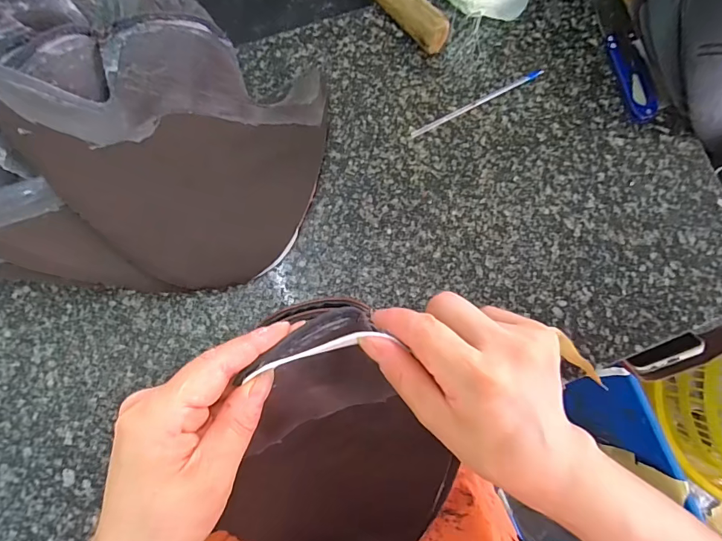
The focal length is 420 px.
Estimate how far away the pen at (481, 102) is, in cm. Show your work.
Edge pixels: (409, 137), (544, 70)
Physical size across the view: about 12.4 cm
Size in the image = sqrt((544 - 409)^2 + (137 - 70)^2) = 151 px
Distance from the camera = focal length * physical size / size in the image = 420 * 12.4 / 151 = 34.5 cm
